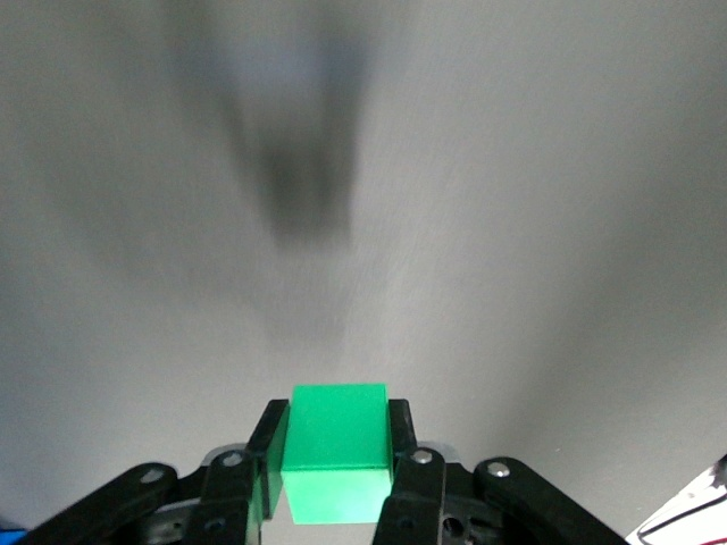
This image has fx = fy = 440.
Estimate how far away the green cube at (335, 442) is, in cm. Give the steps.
Real span ≈ 4.5 cm
Edge pixels: (334, 385), (338, 524)
Span in the image = sqrt((338 - 334)^2 + (524 - 385)^2) = 139 px
Distance = focal length * real span / span in the image = 440 * 4.5 / 139 = 14.2 cm
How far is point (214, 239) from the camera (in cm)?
20.9
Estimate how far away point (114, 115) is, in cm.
17.1
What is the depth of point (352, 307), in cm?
24.1
